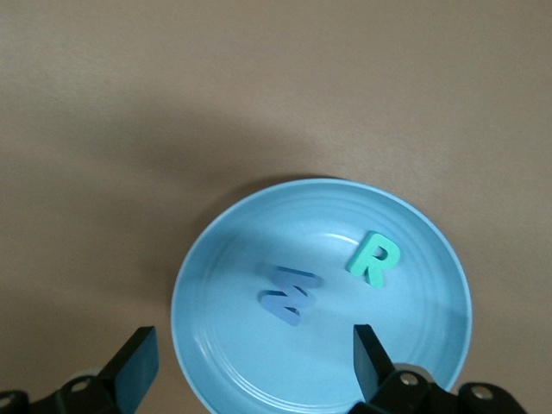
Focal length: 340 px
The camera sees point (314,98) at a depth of 220 millimetres.
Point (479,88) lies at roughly 217 millimetres from the camera.
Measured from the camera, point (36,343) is 252 millimetres away.
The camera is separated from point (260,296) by 238 millimetres.
